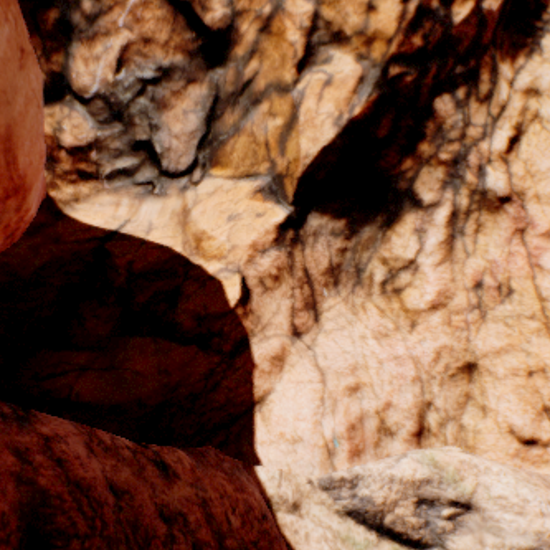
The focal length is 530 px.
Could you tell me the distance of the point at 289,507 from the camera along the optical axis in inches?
329

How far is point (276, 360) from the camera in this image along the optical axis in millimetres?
11001

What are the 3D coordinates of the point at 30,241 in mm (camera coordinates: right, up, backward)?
(-5794, 752, -12138)

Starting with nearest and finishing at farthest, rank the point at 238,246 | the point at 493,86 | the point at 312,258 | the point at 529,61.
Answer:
1. the point at 238,246
2. the point at 312,258
3. the point at 493,86
4. the point at 529,61

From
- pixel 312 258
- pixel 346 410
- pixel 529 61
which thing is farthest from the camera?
pixel 529 61

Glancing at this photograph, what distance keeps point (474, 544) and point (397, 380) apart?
13.4 ft

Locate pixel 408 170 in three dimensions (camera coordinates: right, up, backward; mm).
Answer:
(3259, 2475, -14391)

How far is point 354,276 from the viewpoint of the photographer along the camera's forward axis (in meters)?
14.3

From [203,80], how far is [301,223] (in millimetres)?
4819

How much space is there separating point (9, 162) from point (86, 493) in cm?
357

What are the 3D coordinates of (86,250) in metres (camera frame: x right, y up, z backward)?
(-4.46, 0.54, -12.23)

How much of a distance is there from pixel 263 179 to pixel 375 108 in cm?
302

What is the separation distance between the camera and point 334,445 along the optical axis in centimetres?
1055

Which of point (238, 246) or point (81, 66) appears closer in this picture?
point (238, 246)

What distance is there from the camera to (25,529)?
13.7 ft

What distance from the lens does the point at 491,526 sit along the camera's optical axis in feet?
28.5

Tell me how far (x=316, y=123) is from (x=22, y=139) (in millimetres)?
8746

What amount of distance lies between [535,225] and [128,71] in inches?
449

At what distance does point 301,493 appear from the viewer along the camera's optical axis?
867 cm

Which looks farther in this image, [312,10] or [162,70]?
[162,70]

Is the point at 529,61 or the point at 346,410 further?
the point at 529,61

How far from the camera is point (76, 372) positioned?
956cm

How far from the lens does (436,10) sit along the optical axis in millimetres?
13233
